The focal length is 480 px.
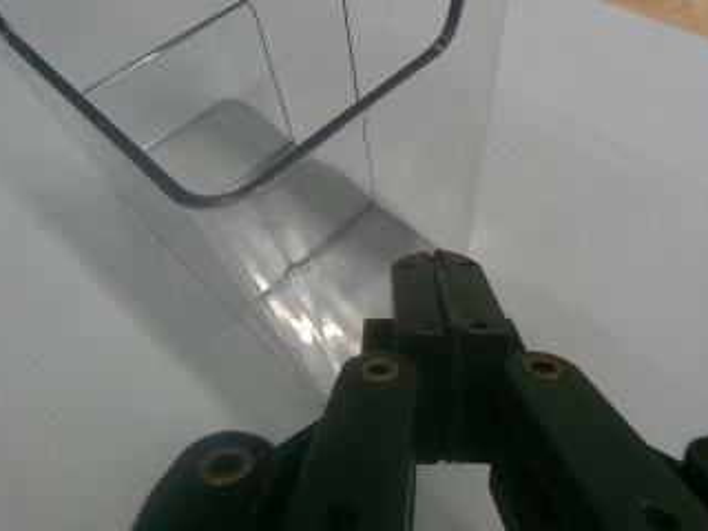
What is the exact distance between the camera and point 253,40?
7.78 inches

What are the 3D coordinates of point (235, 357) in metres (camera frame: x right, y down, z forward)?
(-0.034, 0.026, 0.141)

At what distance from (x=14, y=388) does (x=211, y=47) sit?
13.9 centimetres

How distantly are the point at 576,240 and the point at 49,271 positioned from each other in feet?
0.566

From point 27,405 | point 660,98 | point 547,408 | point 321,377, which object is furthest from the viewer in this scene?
point 660,98

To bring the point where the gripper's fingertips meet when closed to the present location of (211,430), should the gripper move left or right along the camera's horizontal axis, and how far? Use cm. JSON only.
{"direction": "left", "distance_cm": 5.5}

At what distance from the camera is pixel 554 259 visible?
14.4 cm

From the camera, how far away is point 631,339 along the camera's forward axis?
12.8 centimetres

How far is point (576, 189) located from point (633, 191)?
0.73 inches

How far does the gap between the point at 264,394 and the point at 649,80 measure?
0.182 meters

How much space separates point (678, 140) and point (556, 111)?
0.142 feet

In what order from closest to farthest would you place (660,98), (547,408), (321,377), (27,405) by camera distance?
(547,408)
(321,377)
(27,405)
(660,98)

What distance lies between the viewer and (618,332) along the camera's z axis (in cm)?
13.0

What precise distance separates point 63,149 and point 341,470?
19.9 centimetres

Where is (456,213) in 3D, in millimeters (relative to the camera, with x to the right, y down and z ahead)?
(35, -17, 159)

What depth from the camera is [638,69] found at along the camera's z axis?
0.183 m

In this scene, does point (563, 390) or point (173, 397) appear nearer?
point (563, 390)

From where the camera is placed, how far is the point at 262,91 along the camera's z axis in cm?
20.1

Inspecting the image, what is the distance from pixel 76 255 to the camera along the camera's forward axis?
0.169 meters

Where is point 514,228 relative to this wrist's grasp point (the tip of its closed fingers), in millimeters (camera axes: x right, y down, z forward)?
(35, -18, 41)

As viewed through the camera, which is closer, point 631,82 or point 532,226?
point 532,226

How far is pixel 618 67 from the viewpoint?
18.5cm

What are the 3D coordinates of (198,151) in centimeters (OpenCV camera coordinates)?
(-6.0, -4.4, 19.0)

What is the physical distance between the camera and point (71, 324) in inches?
6.08

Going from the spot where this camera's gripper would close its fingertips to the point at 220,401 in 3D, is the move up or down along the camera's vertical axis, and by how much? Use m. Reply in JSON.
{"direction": "down", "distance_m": 0.031}

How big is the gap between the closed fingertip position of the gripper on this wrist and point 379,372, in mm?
45

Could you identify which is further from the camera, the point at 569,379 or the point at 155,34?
the point at 155,34
